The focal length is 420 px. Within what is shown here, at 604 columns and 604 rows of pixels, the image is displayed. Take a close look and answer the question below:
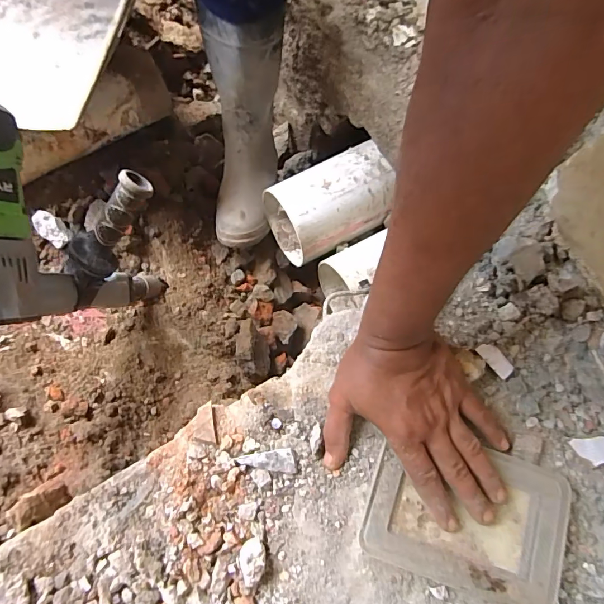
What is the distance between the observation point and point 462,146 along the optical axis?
213 mm

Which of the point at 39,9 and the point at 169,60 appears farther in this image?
the point at 169,60

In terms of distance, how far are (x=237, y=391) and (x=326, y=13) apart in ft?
1.98

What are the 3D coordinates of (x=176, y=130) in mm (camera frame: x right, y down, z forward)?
(-247, -332, 836)

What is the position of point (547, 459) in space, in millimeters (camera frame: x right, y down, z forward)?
(210, 137, 368)

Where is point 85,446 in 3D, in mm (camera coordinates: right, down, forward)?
(-311, 208, 573)

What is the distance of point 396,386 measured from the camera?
0.33 metres

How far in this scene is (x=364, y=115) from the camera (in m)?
0.70

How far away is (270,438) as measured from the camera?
38.5 cm

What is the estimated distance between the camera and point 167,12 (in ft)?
3.15

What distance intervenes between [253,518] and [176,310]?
0.45m

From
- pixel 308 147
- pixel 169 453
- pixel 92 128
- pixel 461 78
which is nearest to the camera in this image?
pixel 461 78

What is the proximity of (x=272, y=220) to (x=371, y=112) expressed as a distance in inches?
9.42

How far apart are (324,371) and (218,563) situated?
0.20m

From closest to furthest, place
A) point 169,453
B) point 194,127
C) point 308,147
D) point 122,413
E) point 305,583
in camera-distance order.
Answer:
point 305,583
point 169,453
point 122,413
point 194,127
point 308,147

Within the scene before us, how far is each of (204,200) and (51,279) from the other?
1.208 feet

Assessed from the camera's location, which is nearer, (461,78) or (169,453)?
(461,78)

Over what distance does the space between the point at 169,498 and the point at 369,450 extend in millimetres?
183

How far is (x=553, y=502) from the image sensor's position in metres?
0.35

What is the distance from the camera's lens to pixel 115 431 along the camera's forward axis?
0.60 m

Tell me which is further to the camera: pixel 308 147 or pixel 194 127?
pixel 308 147

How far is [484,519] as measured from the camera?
0.33 metres

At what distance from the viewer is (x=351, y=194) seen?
0.69 meters
